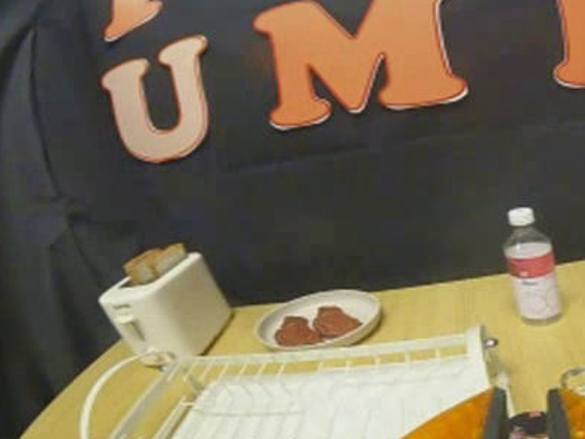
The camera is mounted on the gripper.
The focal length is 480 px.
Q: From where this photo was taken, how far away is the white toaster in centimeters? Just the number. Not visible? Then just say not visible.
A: 71.5
